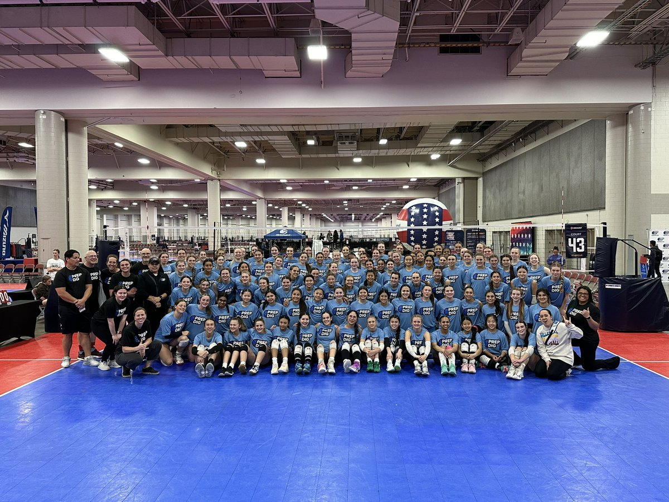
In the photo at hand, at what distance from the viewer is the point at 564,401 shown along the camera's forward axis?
570 cm

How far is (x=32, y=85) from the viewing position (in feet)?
36.7

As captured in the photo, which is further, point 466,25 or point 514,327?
point 466,25

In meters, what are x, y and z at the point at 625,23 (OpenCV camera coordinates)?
(7.27, -5.67, 10.04)

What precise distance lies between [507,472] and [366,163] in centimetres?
2000

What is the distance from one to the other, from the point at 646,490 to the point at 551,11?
8.48 metres

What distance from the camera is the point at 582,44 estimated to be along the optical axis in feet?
30.3

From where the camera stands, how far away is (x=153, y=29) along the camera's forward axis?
921cm

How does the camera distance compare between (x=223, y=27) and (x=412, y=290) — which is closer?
(x=412, y=290)

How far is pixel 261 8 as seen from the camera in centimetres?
955

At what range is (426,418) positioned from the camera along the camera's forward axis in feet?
16.8

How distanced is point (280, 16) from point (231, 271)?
244 inches

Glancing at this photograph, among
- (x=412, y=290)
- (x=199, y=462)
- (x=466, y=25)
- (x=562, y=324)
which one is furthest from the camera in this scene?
(x=466, y=25)

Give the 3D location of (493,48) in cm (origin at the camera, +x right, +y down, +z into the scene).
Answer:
(435, -554, 1103)

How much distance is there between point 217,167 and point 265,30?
12.1 metres

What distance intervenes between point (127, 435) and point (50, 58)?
964 cm

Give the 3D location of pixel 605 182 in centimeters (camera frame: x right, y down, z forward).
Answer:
(858, -217, 1275)

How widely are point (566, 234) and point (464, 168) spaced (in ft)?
43.6

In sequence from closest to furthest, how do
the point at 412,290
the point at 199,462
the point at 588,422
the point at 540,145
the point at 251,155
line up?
the point at 199,462 → the point at 588,422 → the point at 412,290 → the point at 540,145 → the point at 251,155

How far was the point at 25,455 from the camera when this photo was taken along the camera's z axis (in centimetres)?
429

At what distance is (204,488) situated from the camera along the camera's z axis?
3.66m

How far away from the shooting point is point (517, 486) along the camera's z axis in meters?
3.69
